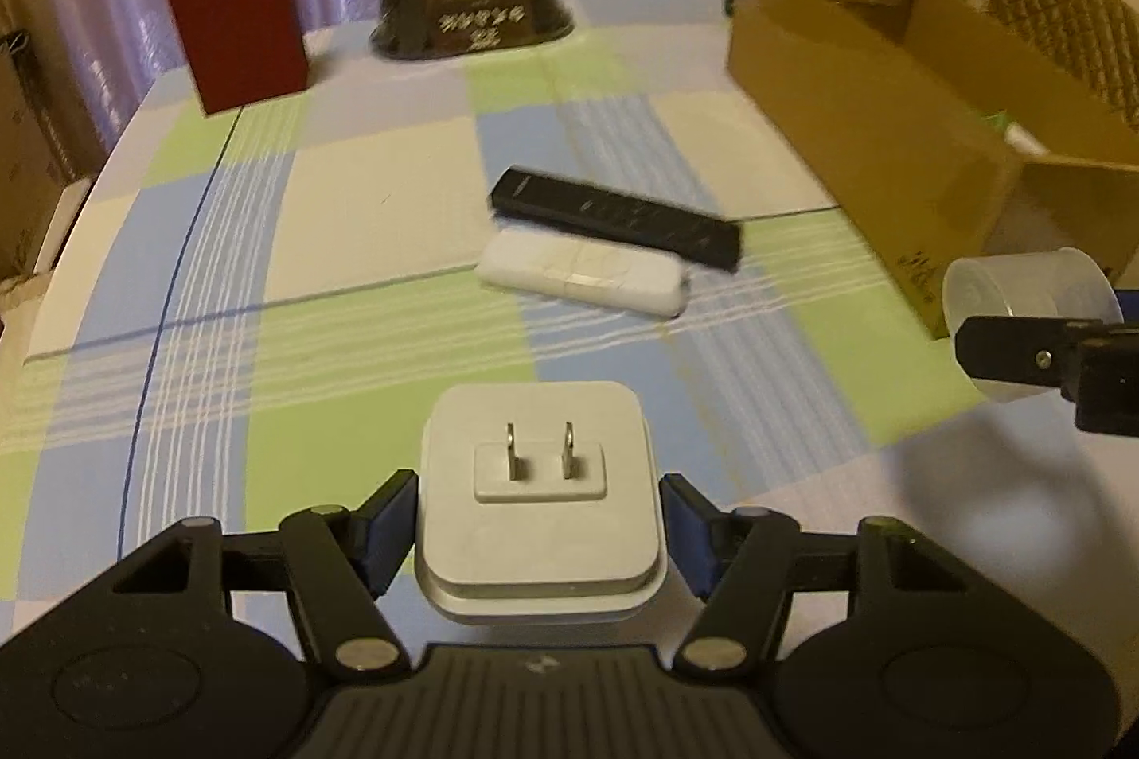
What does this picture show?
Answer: A black gripper holds a white plug adapter with two metal prongs above a table covered with a checked cloth.
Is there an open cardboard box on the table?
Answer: Yes, on the right side.
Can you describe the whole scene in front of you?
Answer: Your gripper is holding a white two-prong plug adapter over a table with a blue, green and cream checked cloth. A long black object that looks like a remote lies beside a white oblong object in the middle, and an open cardboard box stands on the right near a translucent cup held by another black gripper. At the back are a dark red box and a dark container with pale writing on it.
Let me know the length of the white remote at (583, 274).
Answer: 113 millimetres
